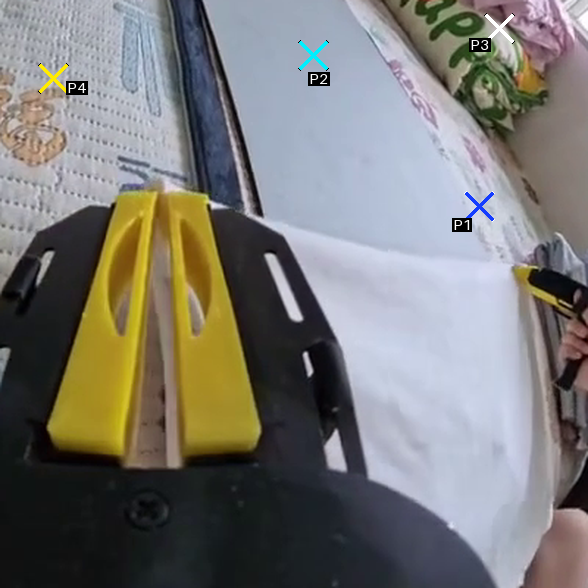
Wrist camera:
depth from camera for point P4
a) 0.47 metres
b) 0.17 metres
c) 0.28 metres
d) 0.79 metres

c

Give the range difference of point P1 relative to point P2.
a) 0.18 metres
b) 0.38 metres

b

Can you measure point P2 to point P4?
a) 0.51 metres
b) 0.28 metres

a

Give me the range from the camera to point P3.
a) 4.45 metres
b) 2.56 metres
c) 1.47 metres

c

